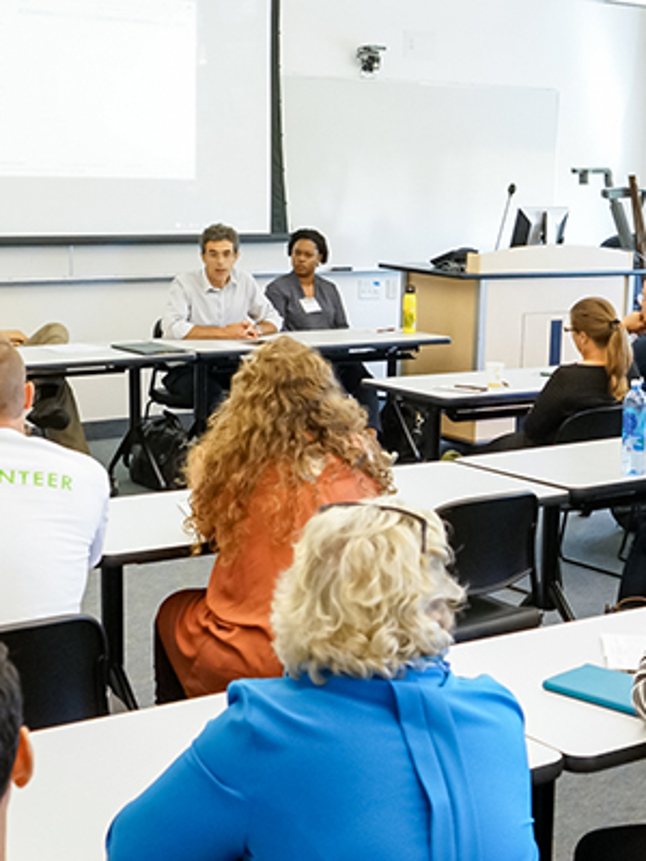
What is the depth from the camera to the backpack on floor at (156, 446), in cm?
734.4
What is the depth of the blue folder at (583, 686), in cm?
277.5
